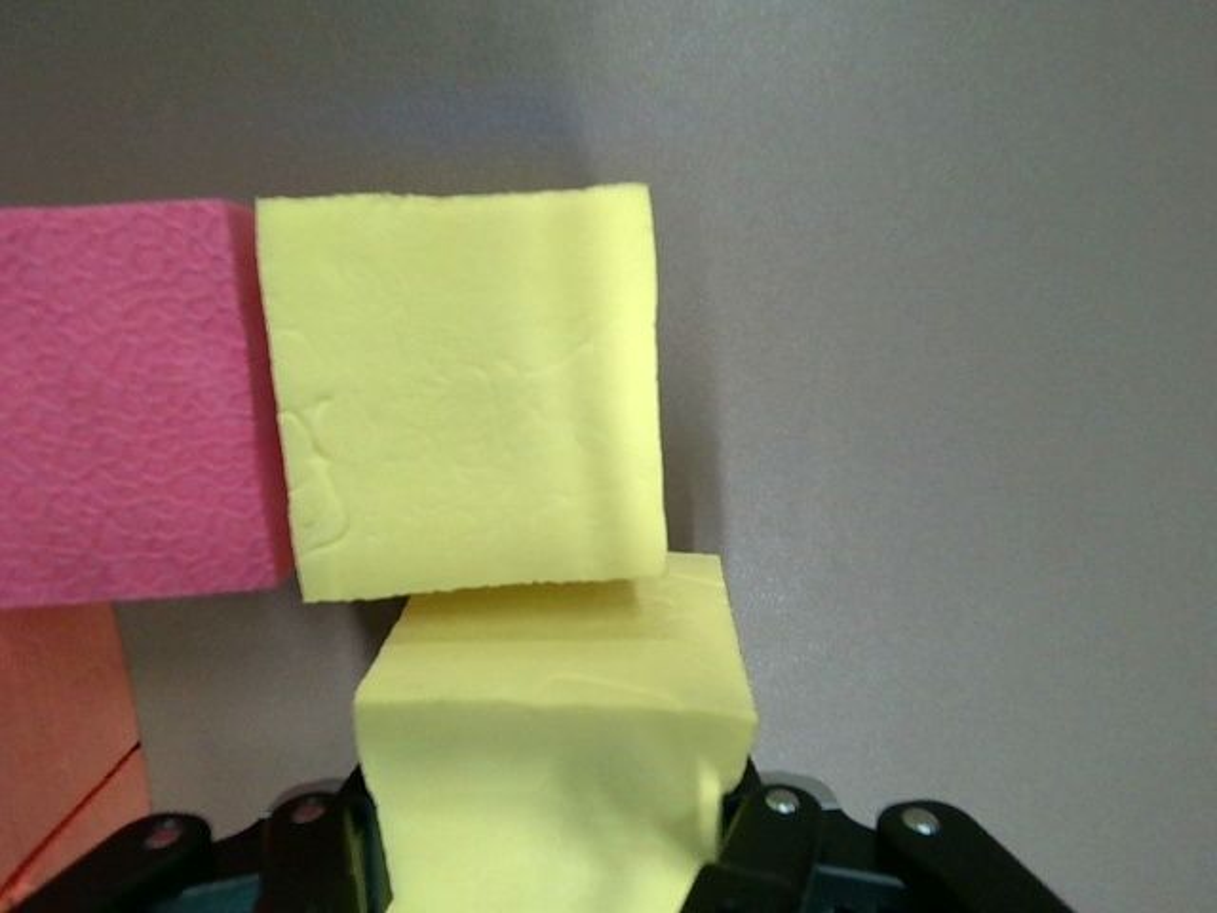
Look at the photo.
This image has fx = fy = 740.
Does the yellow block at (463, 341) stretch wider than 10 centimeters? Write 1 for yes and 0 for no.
0
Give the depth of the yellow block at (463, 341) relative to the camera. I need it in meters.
0.114 meters
